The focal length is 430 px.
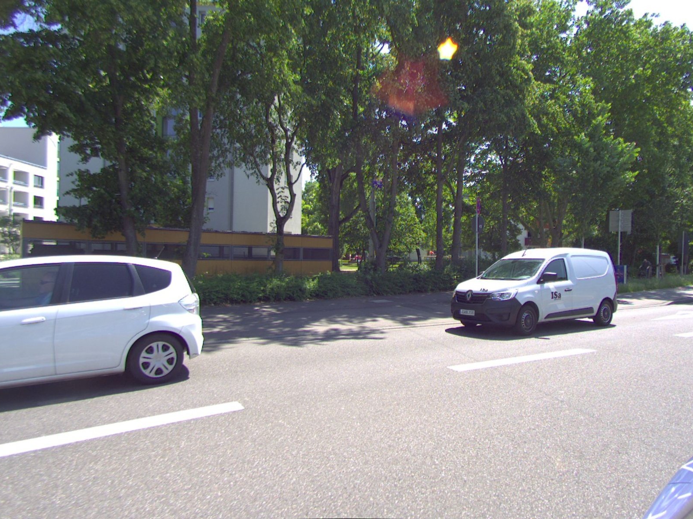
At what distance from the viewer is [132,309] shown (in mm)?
5038

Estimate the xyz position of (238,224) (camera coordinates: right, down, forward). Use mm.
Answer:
(-9470, -2973, 37934)

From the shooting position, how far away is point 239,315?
1032 centimetres

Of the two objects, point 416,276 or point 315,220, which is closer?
point 416,276

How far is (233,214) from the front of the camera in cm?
3807

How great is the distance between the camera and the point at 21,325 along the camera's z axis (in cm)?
444

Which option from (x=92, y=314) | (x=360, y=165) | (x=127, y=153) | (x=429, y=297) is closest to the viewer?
(x=92, y=314)

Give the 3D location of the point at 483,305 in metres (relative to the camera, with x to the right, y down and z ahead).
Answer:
(2.79, 0.90, 8.73)

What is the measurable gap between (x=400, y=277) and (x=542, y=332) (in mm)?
8285

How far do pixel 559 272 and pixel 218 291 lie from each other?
28.9 ft

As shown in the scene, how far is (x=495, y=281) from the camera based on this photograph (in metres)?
9.04

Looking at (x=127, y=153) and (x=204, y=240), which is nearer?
(x=127, y=153)

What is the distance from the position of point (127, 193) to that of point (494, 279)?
965cm

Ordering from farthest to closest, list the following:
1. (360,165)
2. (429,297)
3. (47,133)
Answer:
(360,165)
(429,297)
(47,133)

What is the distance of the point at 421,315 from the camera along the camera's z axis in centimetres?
1112

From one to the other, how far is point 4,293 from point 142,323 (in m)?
1.48

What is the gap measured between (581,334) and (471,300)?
2.19 meters

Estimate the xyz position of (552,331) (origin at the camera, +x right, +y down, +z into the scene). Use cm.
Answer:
(432, 144, 896)

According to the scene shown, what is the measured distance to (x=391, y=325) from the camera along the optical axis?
379 inches

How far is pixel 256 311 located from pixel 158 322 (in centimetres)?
586

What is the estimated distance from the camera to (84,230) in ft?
43.8

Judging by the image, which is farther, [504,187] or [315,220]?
[315,220]

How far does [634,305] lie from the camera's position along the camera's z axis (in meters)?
14.2
